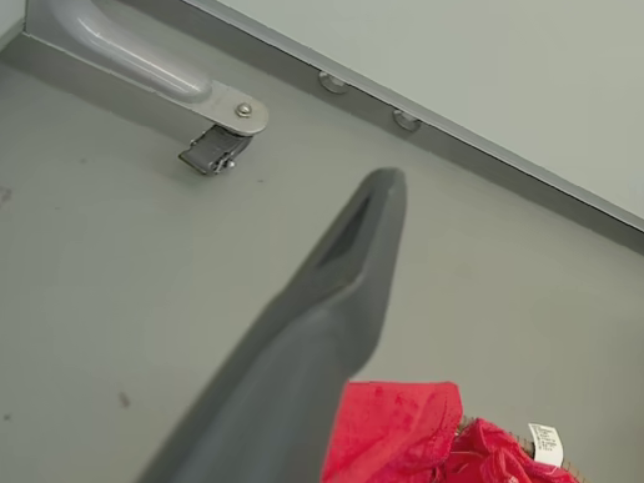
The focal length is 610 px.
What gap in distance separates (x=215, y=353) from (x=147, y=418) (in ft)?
0.224

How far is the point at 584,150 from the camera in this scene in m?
0.681

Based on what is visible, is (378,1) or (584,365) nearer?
(378,1)

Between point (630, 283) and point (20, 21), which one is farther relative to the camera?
point (630, 283)

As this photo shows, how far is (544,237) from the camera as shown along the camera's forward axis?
0.777 metres

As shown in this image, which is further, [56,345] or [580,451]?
[580,451]

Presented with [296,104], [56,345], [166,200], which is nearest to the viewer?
[56,345]

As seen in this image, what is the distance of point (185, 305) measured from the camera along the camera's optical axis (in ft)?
1.918

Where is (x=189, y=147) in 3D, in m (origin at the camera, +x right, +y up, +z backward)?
(-0.117, 0.087, -0.604)

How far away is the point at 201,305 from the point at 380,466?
0.261 meters

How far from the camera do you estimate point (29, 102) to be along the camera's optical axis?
2.064 ft

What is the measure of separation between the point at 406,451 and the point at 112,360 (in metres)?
0.252

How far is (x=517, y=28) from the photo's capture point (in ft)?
1.894

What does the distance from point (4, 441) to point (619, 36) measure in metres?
0.607

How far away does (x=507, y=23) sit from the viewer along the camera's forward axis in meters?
0.576

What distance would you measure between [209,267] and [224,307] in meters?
0.041

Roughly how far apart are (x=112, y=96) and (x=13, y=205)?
14.5 cm

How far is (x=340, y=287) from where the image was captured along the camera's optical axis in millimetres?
83

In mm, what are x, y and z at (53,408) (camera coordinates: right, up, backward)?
(-184, -116, -518)

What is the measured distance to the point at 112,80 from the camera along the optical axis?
0.670m

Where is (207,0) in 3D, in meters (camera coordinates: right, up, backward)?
(-0.118, 0.252, -0.665)

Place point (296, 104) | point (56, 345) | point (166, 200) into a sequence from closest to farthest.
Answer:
point (56, 345) → point (166, 200) → point (296, 104)

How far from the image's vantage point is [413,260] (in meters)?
0.684
